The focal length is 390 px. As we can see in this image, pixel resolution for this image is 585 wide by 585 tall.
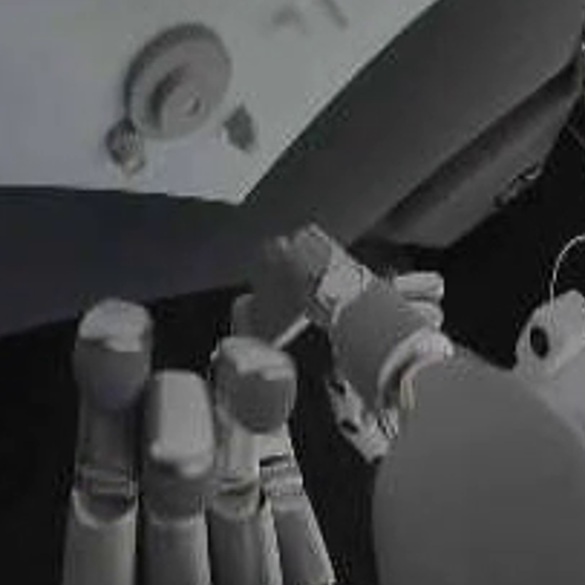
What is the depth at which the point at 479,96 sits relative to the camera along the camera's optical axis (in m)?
0.506

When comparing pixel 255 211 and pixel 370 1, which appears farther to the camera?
pixel 255 211

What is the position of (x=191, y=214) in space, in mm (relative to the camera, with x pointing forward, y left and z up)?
(351, 92, 58)

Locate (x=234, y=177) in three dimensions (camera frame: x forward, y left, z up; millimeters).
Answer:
(339, 51, 81)

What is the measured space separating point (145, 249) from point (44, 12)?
0.743 feet

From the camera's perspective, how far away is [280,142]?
1.100 ft

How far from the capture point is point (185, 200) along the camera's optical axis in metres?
0.324

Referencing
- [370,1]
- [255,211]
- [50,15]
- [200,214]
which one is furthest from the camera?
[255,211]

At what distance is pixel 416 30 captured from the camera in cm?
29.6

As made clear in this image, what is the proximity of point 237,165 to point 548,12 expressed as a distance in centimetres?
38.9

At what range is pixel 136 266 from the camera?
1.182ft

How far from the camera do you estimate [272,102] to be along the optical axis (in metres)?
0.280

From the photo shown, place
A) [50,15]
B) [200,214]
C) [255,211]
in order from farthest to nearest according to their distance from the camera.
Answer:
[255,211], [200,214], [50,15]

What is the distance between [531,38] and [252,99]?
39.0cm

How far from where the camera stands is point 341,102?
341 millimetres

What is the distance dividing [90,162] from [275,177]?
20.6 cm

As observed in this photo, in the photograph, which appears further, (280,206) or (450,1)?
(280,206)

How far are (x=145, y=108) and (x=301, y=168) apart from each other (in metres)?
0.233

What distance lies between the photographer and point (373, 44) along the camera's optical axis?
28.3cm

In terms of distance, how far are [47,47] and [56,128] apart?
1.68 inches

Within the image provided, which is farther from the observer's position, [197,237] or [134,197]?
[197,237]

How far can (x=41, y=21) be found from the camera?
133 millimetres

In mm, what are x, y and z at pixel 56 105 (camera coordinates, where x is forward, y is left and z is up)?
(169, 116, 77)
